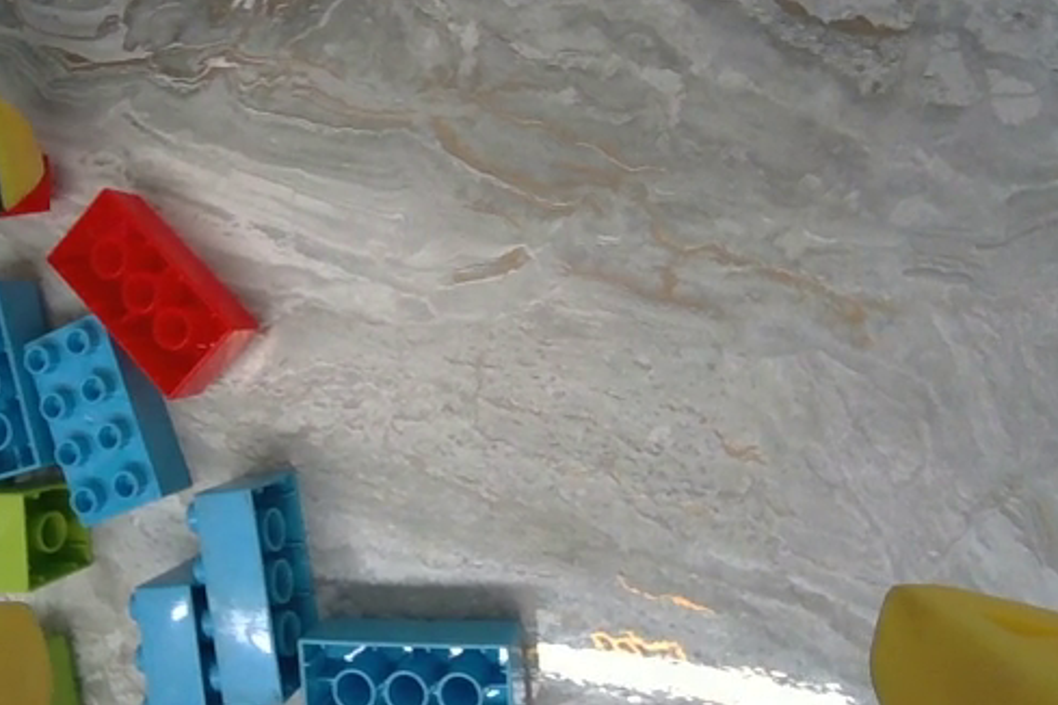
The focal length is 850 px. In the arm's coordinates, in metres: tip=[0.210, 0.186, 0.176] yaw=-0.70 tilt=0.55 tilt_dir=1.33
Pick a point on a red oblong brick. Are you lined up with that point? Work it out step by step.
Red oblong brick: pixel (150, 288)
Spot straight below the gripper: (602, 458)
Gap right in the image ~ -0.137 m
Gap up in the image ~ 0.055 m
Image right, in the arm's axes = (cos(yaw), sin(yaw)) = (cos(-0.70), sin(-0.70)) = (0.765, -0.644)
Image up, in the arm's axes = (-sin(yaw), cos(yaw)) = (0.644, 0.765)
Move = gap right * image right + gap up * image up = -0.137 * (0.765, -0.644) + 0.055 * (0.644, 0.765) = (-0.069, 0.130) m
Goal = tip + move = (0.210, 0.186) + (-0.069, 0.130) = (0.141, 0.316) m
Length of the move = sqrt((-0.069)**2 + 0.130**2) = 0.147 m
Lined up (within 0.02 m)? 0.147 >= 0.02, so no
